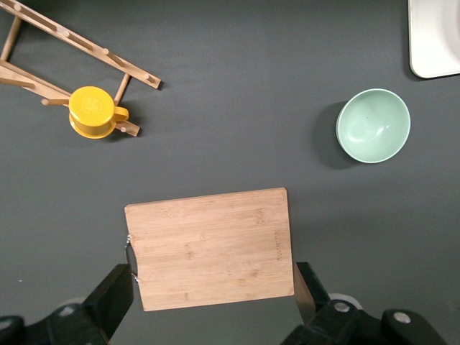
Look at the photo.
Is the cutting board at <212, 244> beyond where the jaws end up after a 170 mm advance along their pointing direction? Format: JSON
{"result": true}
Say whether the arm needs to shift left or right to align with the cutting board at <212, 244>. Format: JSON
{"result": "left"}
